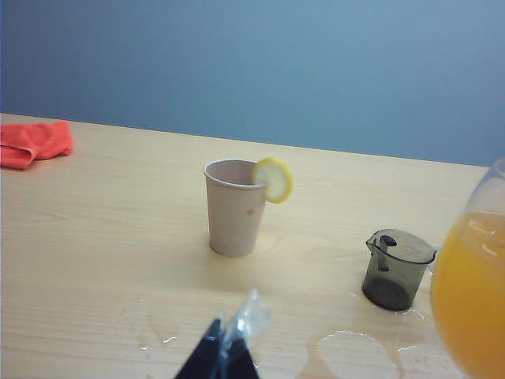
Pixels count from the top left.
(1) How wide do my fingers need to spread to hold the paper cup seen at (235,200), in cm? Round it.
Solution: 6 cm
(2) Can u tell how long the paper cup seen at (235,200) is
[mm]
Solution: 110 mm
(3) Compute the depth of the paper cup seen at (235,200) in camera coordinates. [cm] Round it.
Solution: 36 cm
